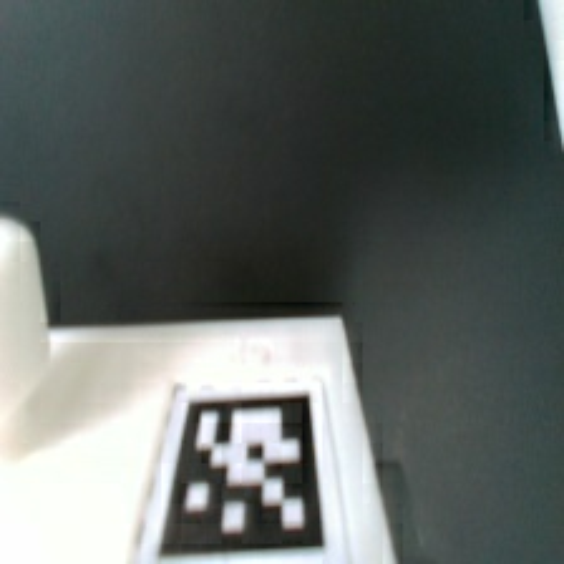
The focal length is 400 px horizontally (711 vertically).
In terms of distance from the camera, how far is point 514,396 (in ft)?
0.362

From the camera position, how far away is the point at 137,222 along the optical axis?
9.8cm

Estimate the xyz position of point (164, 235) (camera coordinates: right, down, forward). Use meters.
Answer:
(-0.030, -0.006, 0.099)

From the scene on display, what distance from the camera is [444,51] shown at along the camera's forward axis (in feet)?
0.309

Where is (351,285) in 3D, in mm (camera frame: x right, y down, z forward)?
(17, 1, 104)

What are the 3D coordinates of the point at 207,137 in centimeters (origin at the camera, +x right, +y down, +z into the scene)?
(-1.9, -1.9, 9.5)

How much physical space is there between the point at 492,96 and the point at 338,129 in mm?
37

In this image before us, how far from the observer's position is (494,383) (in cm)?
11.0

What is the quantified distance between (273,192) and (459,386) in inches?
2.34

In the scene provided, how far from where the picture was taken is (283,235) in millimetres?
100

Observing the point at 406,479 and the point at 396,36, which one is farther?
the point at 406,479

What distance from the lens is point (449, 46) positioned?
94 millimetres

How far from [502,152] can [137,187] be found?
3.53 inches

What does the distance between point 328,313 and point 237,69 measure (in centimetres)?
4.1

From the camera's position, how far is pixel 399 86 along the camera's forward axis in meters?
0.095

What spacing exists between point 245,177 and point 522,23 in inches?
2.70

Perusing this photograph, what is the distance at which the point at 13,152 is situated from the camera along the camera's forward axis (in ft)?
0.308

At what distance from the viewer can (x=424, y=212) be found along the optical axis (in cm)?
10.1
